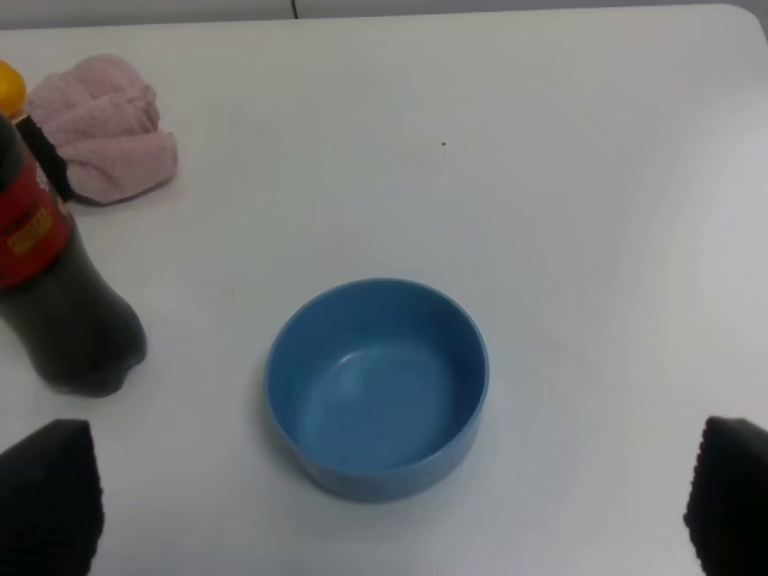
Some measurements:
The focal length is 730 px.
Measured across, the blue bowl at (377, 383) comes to 114 millimeters.
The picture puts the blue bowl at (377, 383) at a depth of 410 millimeters.
